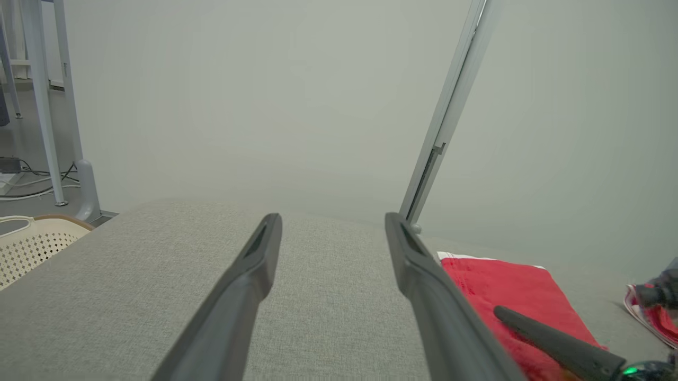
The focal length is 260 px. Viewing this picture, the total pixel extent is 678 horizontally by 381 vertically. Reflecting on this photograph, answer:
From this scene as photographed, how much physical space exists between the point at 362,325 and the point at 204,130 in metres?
0.698

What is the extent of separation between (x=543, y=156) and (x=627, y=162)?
26.4cm

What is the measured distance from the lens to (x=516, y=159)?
737 mm

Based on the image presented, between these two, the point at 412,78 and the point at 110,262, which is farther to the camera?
the point at 412,78

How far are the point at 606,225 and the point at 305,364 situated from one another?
3.563 ft

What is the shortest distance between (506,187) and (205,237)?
813 millimetres

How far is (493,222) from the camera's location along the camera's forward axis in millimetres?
826

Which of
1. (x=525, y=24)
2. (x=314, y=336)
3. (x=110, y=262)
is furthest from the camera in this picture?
(x=525, y=24)

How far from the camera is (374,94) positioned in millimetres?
678

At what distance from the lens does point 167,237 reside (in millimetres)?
337

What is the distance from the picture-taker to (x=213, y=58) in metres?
0.646

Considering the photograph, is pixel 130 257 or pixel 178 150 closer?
pixel 130 257

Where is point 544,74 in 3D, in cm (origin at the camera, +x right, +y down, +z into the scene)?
(52.7, -33.4, 64.3)

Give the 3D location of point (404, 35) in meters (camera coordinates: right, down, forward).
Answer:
(0.159, -0.410, 0.620)

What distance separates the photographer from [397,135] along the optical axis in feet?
2.364

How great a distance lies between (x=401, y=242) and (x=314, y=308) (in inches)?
8.25

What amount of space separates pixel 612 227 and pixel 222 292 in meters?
1.196

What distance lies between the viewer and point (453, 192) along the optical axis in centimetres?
79.0

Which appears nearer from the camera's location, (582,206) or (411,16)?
(411,16)

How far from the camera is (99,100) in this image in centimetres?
68.9

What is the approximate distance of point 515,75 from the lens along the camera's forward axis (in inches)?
25.49

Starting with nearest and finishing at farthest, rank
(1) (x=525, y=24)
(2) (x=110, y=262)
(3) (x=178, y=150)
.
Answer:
(2) (x=110, y=262)
(1) (x=525, y=24)
(3) (x=178, y=150)

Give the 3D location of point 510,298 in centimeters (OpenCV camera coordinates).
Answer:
(18.2, 10.1, 27.1)
